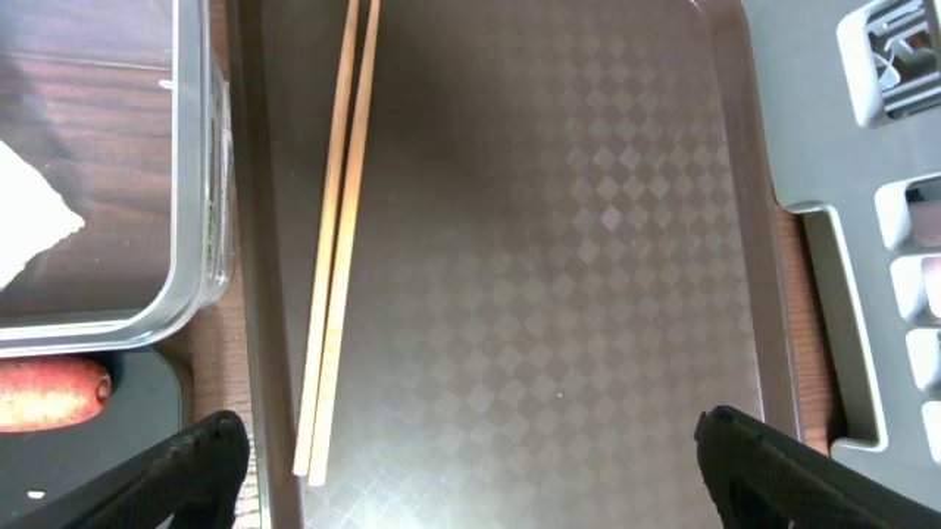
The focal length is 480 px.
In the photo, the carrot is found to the left of the gripper.
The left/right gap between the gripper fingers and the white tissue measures 0.175 m to the left.
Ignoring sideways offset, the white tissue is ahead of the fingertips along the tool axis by 0.109 m.
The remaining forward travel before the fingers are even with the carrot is 0.067 m.
